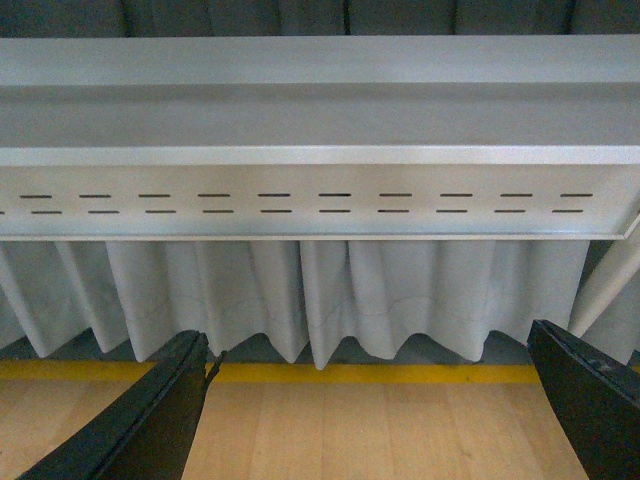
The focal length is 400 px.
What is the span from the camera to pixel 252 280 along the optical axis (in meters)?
0.782

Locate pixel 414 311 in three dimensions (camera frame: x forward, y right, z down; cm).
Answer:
(76.9, 18.1, 12.9)

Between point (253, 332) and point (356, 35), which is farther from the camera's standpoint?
point (253, 332)

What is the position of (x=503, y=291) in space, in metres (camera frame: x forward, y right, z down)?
(0.766, 0.353, 0.090)

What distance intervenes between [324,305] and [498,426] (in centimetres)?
39.6

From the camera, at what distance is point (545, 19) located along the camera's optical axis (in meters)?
0.549

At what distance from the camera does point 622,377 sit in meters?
0.075

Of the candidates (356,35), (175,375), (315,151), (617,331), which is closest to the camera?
(175,375)

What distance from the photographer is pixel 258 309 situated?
0.789 metres

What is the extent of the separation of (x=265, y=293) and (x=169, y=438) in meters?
0.662

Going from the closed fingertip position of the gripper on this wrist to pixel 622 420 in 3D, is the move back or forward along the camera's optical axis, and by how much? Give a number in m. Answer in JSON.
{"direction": "back", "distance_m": 0.029}

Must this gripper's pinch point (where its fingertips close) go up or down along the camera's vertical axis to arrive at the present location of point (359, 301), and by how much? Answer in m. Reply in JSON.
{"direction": "down", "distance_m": 0.082}

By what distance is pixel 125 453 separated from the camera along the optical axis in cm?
6.5

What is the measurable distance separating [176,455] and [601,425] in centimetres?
8.5

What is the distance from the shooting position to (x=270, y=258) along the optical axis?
2.307 feet

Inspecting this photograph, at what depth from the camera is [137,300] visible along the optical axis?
2.319 ft

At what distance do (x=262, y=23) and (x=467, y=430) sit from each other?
29.86 inches

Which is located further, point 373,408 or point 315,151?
point 373,408

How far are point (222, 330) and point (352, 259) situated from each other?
28.3cm

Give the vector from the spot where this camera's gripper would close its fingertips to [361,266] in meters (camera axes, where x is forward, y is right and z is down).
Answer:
(0.613, 0.065, 0.016)

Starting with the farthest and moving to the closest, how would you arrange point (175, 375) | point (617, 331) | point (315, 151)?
point (617, 331) > point (315, 151) > point (175, 375)

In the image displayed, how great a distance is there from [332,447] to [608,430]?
70.7cm

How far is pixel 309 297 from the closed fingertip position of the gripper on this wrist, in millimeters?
609

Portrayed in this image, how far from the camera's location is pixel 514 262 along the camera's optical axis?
29.05 inches

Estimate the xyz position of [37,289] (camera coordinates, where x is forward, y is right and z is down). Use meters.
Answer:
(0.741, -0.533, 0.084)

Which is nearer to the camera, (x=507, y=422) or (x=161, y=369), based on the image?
(x=161, y=369)

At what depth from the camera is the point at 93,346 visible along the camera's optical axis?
2.876ft
